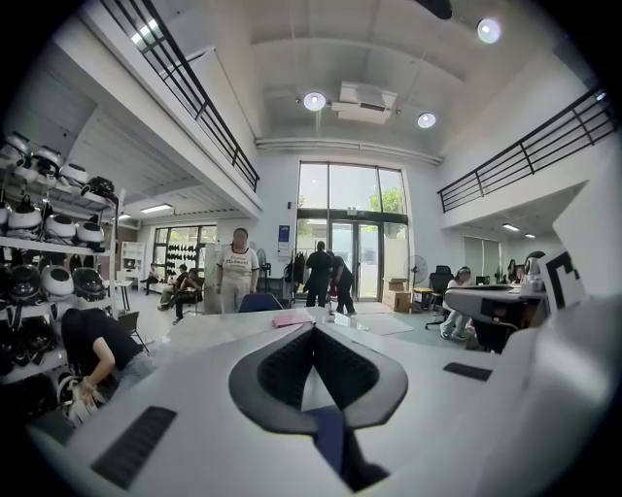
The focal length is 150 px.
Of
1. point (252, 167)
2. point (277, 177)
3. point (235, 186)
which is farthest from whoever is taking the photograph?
point (277, 177)

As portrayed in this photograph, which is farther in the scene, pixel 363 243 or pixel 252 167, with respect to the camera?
pixel 363 243

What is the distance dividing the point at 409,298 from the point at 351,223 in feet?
8.632

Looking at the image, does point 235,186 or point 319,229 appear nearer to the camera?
point 235,186

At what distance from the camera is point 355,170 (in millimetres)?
4375

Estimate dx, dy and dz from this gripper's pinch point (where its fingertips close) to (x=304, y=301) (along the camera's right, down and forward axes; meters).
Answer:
(-0.165, 1.298, 3.795)

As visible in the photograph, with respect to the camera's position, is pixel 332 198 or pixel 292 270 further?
pixel 332 198

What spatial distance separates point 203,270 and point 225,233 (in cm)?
132.4

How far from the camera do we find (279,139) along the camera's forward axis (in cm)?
378.8

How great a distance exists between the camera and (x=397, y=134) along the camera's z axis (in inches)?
148.62

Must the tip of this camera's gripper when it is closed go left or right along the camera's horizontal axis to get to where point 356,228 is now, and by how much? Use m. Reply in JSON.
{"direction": "right", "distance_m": 1.370}

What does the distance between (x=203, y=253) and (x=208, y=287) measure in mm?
1242

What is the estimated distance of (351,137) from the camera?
12.461ft

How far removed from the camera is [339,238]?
168.35 inches

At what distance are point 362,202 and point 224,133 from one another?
13.099ft

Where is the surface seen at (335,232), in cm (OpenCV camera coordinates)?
(75.1, -58.8, 428.9)

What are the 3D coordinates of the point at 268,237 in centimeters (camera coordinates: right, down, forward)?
(-114.4, -41.0, 393.1)

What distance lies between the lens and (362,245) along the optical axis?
424.6 centimetres

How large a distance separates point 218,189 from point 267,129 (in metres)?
3.359

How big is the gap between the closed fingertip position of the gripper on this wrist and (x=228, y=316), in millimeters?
1144

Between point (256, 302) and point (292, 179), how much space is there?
12.659 feet

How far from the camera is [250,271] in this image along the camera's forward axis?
178.6 centimetres

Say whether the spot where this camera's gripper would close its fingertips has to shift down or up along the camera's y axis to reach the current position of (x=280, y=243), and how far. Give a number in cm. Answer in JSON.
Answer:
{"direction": "up", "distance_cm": 30.0}

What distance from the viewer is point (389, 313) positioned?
122.72 inches

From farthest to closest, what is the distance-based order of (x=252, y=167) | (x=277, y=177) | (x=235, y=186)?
1. (x=277, y=177)
2. (x=252, y=167)
3. (x=235, y=186)

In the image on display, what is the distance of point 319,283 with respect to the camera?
278.3 cm

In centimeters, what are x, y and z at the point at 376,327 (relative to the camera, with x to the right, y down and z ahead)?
(121.2, 138.6, 239.1)
